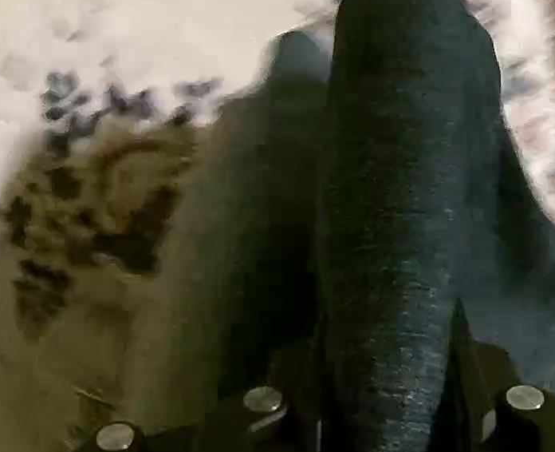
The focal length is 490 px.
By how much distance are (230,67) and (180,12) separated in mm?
69

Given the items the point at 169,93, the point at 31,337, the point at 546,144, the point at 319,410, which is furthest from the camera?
the point at 546,144

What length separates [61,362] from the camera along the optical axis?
286mm

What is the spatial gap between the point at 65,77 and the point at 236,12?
0.596ft

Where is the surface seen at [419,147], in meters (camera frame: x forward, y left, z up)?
(0.102, -0.031, 0.017)

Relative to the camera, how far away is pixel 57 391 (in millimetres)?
280

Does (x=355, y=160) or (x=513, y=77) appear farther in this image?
(x=513, y=77)

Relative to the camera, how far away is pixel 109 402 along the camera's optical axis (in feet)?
0.965

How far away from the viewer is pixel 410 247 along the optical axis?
0.094 meters

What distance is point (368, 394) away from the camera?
0.084 meters

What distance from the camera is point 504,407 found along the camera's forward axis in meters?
0.070

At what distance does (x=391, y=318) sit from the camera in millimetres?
89

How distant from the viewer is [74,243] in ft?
1.025

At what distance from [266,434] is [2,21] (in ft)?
1.219

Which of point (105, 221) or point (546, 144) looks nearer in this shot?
point (105, 221)

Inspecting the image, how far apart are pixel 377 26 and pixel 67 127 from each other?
0.915ft

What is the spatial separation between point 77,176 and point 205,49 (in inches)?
6.40

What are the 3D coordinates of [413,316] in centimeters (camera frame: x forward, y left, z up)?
(8.9, -2.5, -1.8)

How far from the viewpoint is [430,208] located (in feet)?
0.321

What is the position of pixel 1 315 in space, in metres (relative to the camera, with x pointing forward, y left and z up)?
(0.275, 0.180, -0.060)

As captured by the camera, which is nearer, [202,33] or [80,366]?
[80,366]

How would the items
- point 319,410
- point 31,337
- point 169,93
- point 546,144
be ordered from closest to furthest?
1. point 319,410
2. point 31,337
3. point 169,93
4. point 546,144

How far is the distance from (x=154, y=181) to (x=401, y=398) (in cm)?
30.0
